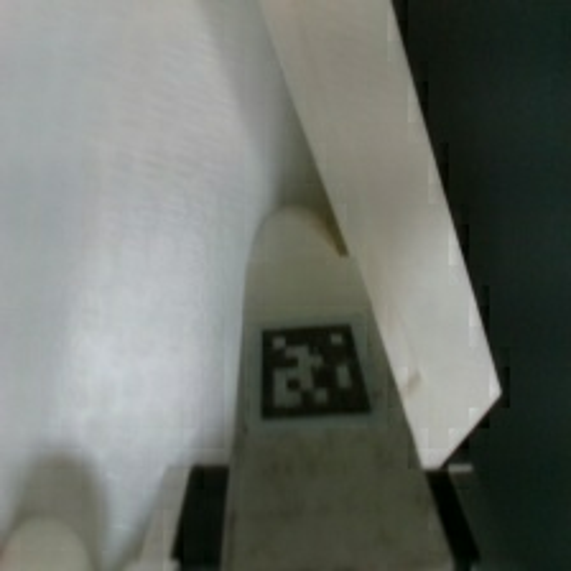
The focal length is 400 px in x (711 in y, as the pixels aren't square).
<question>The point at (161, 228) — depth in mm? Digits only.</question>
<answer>131</answer>
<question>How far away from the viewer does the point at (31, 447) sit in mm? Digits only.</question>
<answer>144</answer>
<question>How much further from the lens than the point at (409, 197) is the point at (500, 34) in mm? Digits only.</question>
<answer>22</answer>
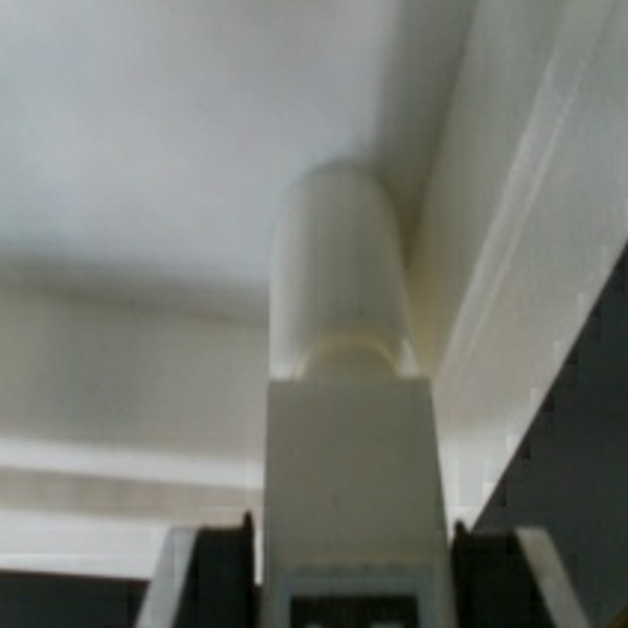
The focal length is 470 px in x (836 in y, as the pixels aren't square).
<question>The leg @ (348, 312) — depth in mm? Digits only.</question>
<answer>94</answer>
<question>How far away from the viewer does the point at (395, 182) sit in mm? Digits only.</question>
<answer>112</answer>
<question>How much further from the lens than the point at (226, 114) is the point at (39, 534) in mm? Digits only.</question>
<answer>25</answer>
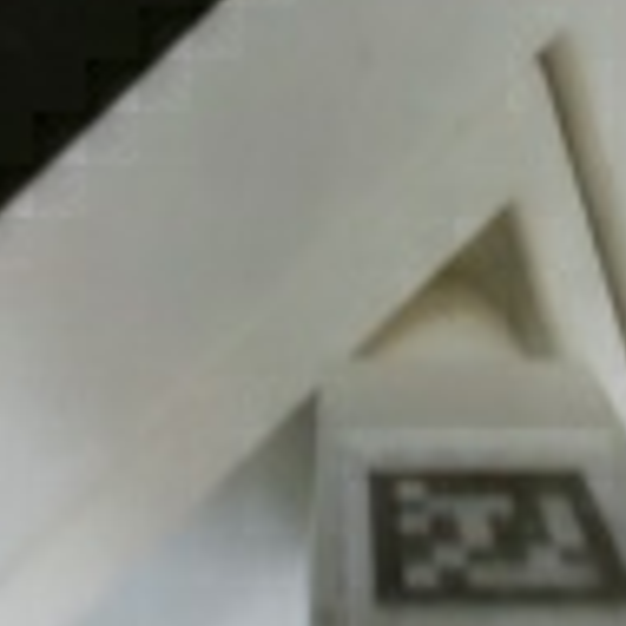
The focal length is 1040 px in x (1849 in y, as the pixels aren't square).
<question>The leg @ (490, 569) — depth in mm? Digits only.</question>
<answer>71</answer>
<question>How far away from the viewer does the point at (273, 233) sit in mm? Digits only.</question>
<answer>113</answer>
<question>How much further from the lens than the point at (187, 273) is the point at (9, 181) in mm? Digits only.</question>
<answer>29</answer>
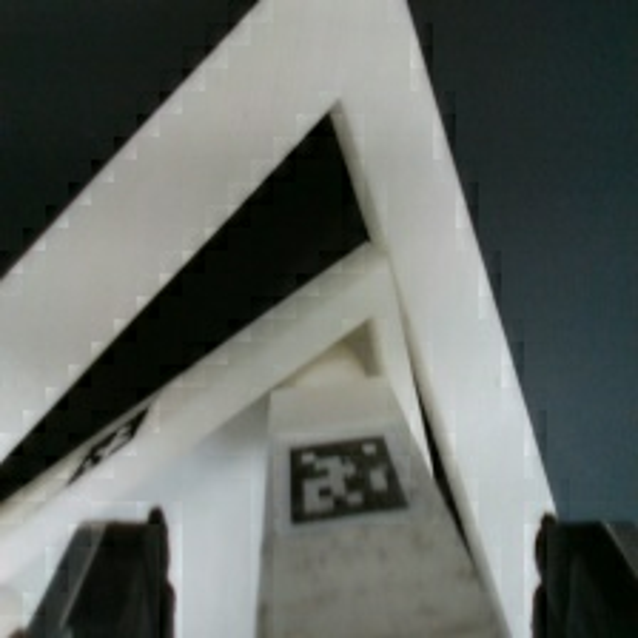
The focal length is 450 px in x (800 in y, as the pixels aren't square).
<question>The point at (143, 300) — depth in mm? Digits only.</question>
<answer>107</answer>
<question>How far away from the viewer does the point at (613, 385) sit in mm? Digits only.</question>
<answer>154</answer>
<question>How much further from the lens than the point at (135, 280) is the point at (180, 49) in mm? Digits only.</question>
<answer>23</answer>
